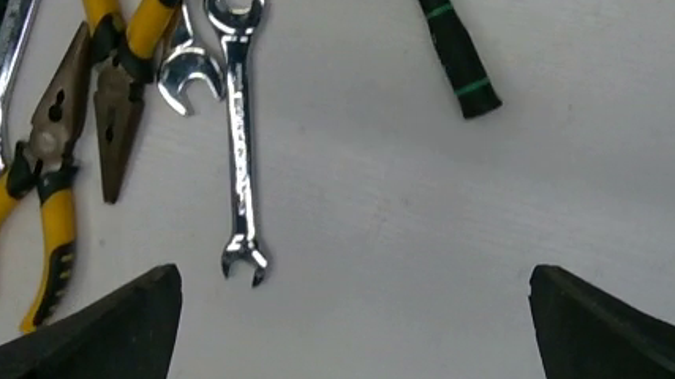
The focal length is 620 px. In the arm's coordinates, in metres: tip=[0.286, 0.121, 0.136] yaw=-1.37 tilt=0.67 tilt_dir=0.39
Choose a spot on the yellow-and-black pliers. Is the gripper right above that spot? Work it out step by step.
Yellow-and-black pliers: pixel (41, 168)
Where the gripper would land: (400, 177)
Gap right in the image ≈ -0.174 m
Gap up in the image ≈ 0.004 m
Image right, in the arm's axes = (cos(yaw), sin(yaw)) = (cos(-1.37), sin(-1.37)) = (0.199, -0.980)
Image up, in the arm's axes = (-sin(yaw), cos(yaw)) = (0.980, 0.199)
Move = gap right × image right + gap up × image up = -0.174 × (0.199, -0.980) + 0.004 × (0.980, 0.199) = (-0.031, 0.171) m
Target = tip + move = (0.286, 0.121) + (-0.031, 0.171) = (0.255, 0.292) m
Length of the move = √((-0.031)² + 0.171²) = 0.174 m
Lined up (within 0.02 m)? 0.174 ≥ 0.02, so no
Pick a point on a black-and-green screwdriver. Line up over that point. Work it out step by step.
Black-and-green screwdriver: pixel (452, 41)
Where the gripper would land: (400, 177)
Gap right in the image ≈ 0.024 m
Gap up in the image ≈ 0.062 m
Image right, in the arm's axes = (cos(yaw), sin(yaw)) = (cos(-1.37), sin(-1.37)) = (0.199, -0.980)
Image up, in the arm's axes = (-sin(yaw), cos(yaw)) = (0.980, 0.199)
Move = gap right × image right + gap up × image up = 0.024 × (0.199, -0.980) + 0.062 × (0.980, 0.199) = (0.066, -0.011) m
Target = tip + move = (0.286, 0.121) + (0.066, -0.011) = (0.352, 0.110) m
Length of the move = √(0.066² + (-0.011)²) = 0.067 m
Lined up before moving (within 0.02 m)? 0.067 ≥ 0.02, so no
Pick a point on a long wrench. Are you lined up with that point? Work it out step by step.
Long wrench: pixel (188, 62)
Where the gripper would land: (400, 177)
Gap right in the image ≈ -0.097 m
Gap up in the image ≈ 0.053 m
Image right, in the arm's axes = (cos(yaw), sin(yaw)) = (cos(-1.37), sin(-1.37)) = (0.199, -0.980)
Image up, in the arm's axes = (-sin(yaw), cos(yaw)) = (0.980, 0.199)
Move = gap right × image right + gap up × image up = -0.097 × (0.199, -0.980) + 0.053 × (0.980, 0.199) = (0.033, 0.106) m
Target = tip + move = (0.286, 0.121) + (0.033, 0.106) = (0.319, 0.227) m
Length of the move = √(0.033² + 0.106²) = 0.111 m
Lined up (within 0.02 m)? 0.111 ≥ 0.02, so no
